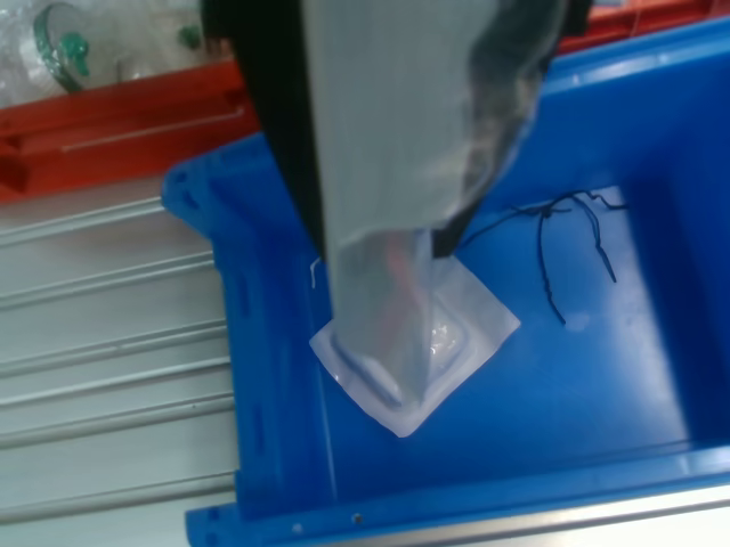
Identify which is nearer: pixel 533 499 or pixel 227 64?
pixel 533 499

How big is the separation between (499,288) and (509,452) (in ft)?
0.265

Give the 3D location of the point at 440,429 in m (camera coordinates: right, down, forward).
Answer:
(0.037, 0.080, 0.343)

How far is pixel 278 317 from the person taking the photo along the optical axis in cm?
32.6

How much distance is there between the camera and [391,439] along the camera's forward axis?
0.346 meters

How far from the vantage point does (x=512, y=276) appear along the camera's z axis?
0.356 m

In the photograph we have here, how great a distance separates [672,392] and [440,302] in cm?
11.5

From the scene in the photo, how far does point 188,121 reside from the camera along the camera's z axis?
1.164ft

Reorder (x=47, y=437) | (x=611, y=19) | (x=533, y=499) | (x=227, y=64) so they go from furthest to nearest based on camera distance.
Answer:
1. (x=47, y=437)
2. (x=227, y=64)
3. (x=611, y=19)
4. (x=533, y=499)

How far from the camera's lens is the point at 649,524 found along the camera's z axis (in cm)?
31.5

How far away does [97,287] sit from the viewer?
40.0 centimetres

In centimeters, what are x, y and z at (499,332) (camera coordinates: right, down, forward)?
(6.6, 3.3, 34.6)

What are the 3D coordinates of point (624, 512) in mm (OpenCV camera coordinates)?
(118, 112, 319)

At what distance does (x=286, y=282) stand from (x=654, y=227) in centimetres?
18.5

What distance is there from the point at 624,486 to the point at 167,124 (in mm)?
266

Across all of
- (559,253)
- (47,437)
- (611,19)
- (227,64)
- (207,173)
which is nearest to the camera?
(207,173)

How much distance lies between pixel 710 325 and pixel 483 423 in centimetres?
11.6

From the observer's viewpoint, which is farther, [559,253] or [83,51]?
[83,51]

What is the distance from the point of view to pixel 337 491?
343 millimetres

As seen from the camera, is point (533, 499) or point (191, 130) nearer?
point (533, 499)

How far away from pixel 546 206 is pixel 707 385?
113 millimetres

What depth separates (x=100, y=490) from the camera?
0.369 m

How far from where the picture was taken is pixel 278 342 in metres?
0.318
